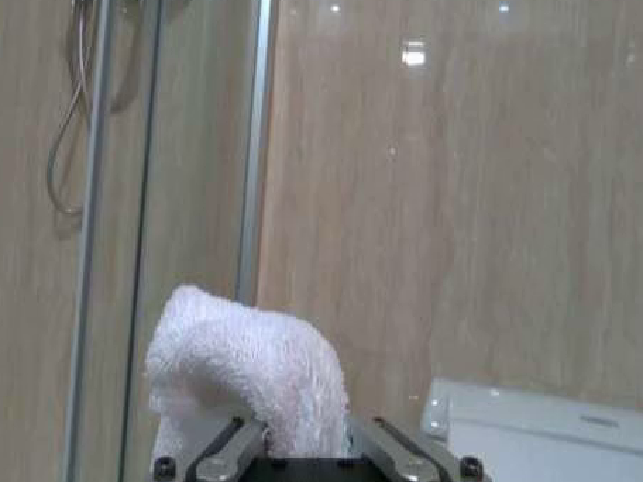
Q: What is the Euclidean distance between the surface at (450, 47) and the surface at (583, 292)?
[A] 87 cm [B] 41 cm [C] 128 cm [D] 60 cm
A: B
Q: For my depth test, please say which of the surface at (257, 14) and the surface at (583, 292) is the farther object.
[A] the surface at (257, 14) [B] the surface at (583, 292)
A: A
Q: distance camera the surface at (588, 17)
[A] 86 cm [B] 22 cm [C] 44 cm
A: A
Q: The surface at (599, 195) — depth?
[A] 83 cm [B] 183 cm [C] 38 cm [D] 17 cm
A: A
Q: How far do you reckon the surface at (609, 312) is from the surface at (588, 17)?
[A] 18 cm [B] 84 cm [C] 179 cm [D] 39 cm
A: D
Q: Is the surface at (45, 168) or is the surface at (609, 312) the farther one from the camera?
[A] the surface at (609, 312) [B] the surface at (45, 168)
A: B
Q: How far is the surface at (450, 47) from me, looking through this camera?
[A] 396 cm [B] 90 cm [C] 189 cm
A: B
